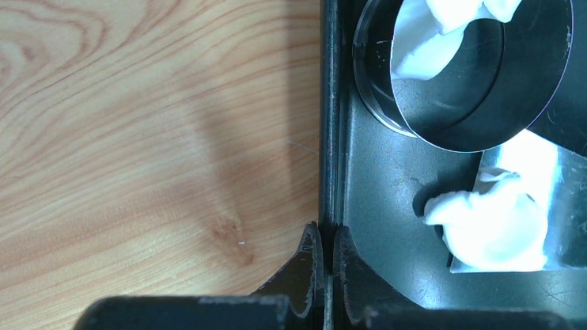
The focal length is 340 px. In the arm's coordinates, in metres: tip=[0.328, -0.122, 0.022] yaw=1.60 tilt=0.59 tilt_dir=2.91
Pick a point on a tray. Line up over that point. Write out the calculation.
Tray: pixel (384, 169)
Spot straight below the gripper: (325, 221)
Gap right in the image ≈ 0.028 m
Gap up in the image ≈ 0.024 m
Image right, in the arm's axes = (cos(yaw), sin(yaw)) = (cos(1.60), sin(1.60)) = (-0.029, 1.000)
Image up, in the arm's axes = (-sin(yaw), cos(yaw)) = (-1.000, -0.029)
Move = gap right * image right + gap up * image up = 0.028 * (-0.029, 1.000) + 0.024 * (-1.000, -0.029) = (-0.025, 0.027) m
New position = tip + move = (0.328, -0.122) + (-0.025, 0.027) = (0.303, -0.095) m
Length of the move = sqrt((-0.025)^2 + 0.027^2) = 0.037 m
Lined up already (within 0.02 m)? 0.037 >= 0.02, so no
